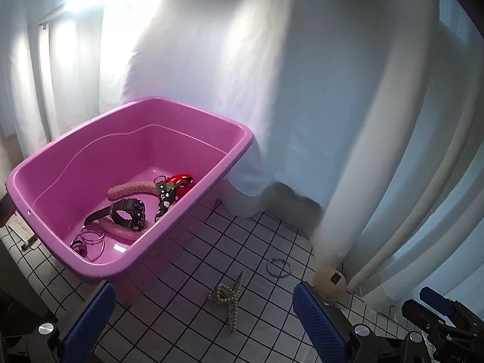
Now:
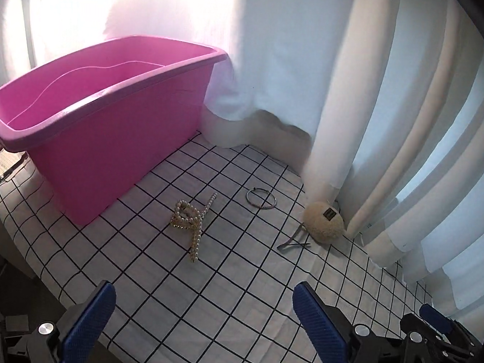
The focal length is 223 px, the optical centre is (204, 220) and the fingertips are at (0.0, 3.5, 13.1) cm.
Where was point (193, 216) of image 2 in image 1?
[230, 297]
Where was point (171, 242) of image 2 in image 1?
[210, 316]
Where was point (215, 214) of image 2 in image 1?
[243, 288]
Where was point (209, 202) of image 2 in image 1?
[239, 280]
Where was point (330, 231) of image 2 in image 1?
[335, 292]
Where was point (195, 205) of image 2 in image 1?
[227, 283]
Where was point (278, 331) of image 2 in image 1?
out of view
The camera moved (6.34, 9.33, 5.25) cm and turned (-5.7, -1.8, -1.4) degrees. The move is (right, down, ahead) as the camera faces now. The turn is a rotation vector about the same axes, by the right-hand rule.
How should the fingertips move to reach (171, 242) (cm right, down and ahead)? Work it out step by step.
In image 1: (210, 316)
Lens distortion: too large to triangulate
Depth ~ 30.2 cm
Right of the camera = (x - centre x) * depth / focal length = (171 - 204) * 30.2 / 223 = -4.5 cm
Down from the camera = (y - centre y) * depth / focal length = (242 - 220) * 30.2 / 223 = 3.0 cm
From the fingertips = (right, down, depth) - fingertips = (-4.5, 3.0, 30.2) - (0.0, 3.5, 13.1) = (-4.5, -0.5, 17.1) cm
If I closed now, would that point be between the fingertips? no
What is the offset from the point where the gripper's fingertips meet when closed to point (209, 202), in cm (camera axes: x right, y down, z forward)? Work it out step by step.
In image 1: (239, 280)
Lens distortion: small
Without the rotation = (239, 280) rotated by (5.7, 1.8, 1.4) degrees = (244, 258)
Parallax in y = 258 - 202 = 56 px
Pixels from centre = 258 - 220 = 38 px
Depth = (focal length * move down - pixels from centre * move ahead) / parallax = (223 * 9.33 - 38 * 5.25) / 56 = (2080.59 - 199.5) / 56 = 1881.09 / 56 = 33.6 cm
Right of the camera ~ 0.6 cm
Down from the camera ~ -2.7 cm
From the fingertips = (right, down, depth) - fingertips = (0.6, -2.7, 33.6) - (0.0, 3.5, 13.1) = (0.6, -6.2, 20.5) cm
If I closed now, would that point be between the fingertips? no
